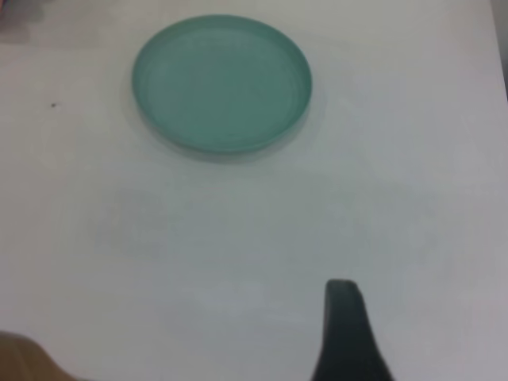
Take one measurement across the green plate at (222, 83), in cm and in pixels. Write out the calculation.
True size: about 20.6 cm
Edges: (132, 84), (312, 84)
Apparent size = 312 - 132 = 180 px
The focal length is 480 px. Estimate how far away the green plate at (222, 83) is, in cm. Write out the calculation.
Distance = focal length * true size / apparent size = 480 * 20.6 / 180 = 54.9 cm
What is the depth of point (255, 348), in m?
0.422
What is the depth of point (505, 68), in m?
0.700
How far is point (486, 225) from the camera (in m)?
0.499
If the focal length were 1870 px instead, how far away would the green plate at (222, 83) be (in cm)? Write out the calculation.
Distance = focal length * true size / apparent size = 1870 * 20.6 / 180 = 214.0 cm
